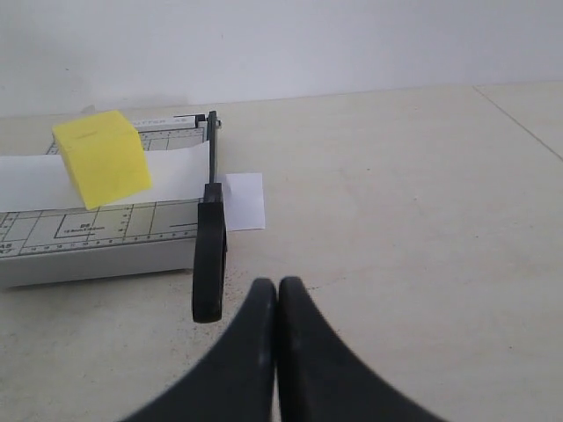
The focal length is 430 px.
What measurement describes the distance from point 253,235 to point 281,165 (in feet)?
0.416

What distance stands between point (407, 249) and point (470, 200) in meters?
0.106

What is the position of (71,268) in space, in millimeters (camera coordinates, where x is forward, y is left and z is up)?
(358, 171, -62)

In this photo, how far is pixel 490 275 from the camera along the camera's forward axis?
14.18 inches

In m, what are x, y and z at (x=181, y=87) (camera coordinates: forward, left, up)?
(0.647, 0.146, 0.157)

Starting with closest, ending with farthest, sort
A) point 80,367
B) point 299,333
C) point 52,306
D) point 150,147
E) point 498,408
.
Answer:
point 299,333
point 498,408
point 80,367
point 52,306
point 150,147

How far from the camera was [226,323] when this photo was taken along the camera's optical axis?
0.332m

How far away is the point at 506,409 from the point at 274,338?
24.9 cm

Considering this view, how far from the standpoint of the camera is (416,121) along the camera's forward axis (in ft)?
1.943

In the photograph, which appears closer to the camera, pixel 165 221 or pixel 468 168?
pixel 165 221

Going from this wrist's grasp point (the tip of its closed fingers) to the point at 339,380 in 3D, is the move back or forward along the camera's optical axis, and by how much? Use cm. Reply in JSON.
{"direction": "back", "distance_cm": 5.0}

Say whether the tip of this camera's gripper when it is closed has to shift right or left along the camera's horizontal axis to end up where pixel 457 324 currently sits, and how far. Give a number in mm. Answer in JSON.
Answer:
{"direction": "right", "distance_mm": 132}

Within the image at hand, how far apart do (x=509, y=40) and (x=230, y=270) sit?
551mm

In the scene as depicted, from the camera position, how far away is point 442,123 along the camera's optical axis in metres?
0.584

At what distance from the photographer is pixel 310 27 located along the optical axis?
609 millimetres

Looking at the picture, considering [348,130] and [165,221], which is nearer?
[165,221]

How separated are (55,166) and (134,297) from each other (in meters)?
0.188

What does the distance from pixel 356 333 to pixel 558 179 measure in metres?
0.305

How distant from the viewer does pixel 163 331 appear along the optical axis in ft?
1.079

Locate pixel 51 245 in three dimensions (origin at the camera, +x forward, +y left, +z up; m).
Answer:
(0.355, 0.186, -0.043)

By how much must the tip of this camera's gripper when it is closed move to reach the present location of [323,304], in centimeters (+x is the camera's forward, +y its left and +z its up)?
(22.3, -3.5, -5.6)

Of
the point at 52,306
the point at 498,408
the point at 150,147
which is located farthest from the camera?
the point at 150,147

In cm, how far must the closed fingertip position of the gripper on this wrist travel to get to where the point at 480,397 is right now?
22.5

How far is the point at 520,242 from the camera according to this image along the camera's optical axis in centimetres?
39.1

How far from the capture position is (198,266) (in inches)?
11.37

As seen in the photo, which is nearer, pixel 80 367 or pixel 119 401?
pixel 119 401

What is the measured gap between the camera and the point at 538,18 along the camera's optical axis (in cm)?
62.9
